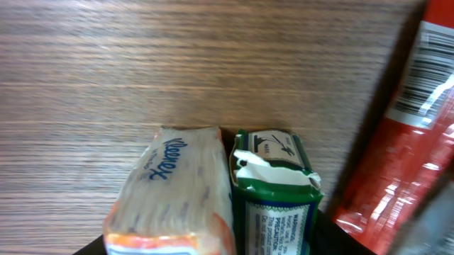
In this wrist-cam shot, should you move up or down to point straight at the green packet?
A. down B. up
B
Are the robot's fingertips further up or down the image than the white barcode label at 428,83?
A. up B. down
B
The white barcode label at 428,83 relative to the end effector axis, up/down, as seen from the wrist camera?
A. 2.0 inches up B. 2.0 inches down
A
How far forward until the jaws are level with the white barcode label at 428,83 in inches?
0.2 inches.
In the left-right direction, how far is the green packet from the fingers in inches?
0.6 inches right.
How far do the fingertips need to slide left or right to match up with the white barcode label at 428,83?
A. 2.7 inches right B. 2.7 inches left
A
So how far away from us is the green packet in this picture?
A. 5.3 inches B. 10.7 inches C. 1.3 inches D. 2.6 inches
D
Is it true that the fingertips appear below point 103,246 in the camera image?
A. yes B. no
B
